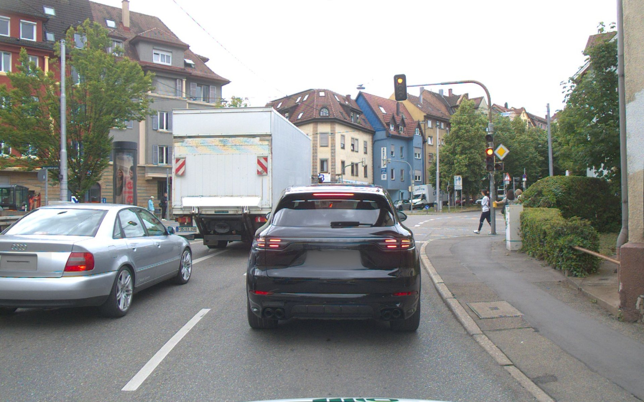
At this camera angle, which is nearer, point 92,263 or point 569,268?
point 92,263

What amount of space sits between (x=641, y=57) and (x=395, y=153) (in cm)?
7385

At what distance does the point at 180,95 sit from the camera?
54799 mm

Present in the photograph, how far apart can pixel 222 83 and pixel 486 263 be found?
166ft

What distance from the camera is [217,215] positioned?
13854 millimetres

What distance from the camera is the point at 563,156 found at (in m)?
16.9

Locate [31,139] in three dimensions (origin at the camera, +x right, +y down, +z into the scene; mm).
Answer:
(-14898, -2782, 27271)

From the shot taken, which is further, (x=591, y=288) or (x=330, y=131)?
(x=330, y=131)

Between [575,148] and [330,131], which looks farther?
[330,131]

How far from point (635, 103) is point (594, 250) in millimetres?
3030

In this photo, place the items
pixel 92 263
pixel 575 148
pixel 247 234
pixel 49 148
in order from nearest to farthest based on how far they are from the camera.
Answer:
1. pixel 92 263
2. pixel 247 234
3. pixel 575 148
4. pixel 49 148

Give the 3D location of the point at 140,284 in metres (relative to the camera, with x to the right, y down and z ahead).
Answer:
(-2.50, 1.10, 7.22)

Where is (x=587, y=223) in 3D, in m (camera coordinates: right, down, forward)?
(4.35, 0.42, 9.05)

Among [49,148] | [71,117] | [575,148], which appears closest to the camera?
[575,148]

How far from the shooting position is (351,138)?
240 ft

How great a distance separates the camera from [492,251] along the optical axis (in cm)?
1296

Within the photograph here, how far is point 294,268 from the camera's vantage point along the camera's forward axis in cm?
558

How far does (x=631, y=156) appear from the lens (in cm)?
632

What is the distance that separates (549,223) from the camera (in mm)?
9898

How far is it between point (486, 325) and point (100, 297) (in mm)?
4501

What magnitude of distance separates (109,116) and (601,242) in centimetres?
2615

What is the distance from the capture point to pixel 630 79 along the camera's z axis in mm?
6397

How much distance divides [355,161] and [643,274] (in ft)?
224
